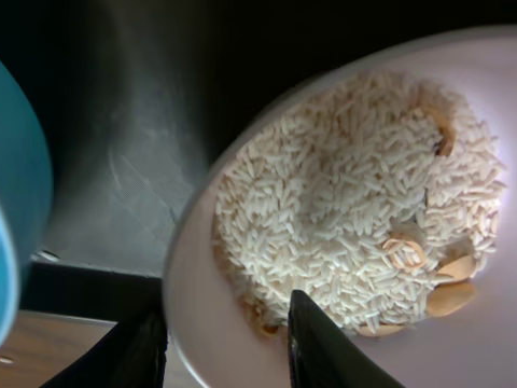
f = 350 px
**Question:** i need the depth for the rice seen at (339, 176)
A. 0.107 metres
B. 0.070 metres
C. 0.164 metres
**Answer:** A

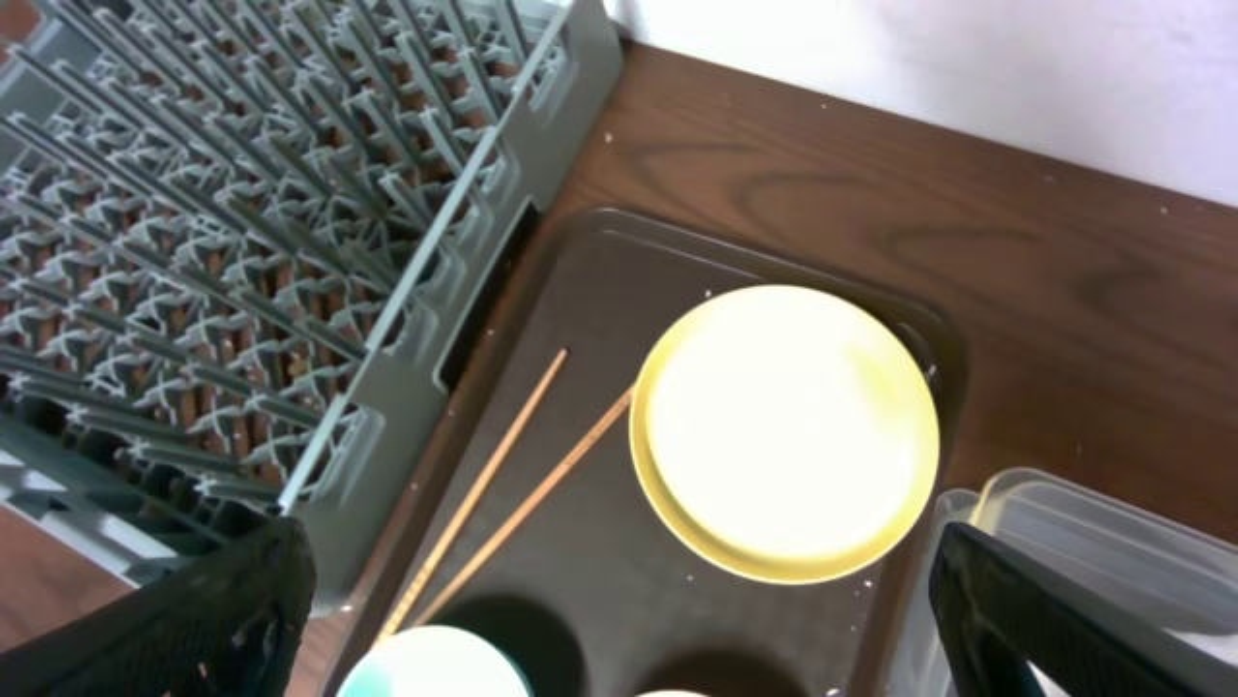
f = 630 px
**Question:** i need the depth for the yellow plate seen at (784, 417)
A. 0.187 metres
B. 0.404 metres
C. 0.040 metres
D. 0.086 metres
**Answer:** B

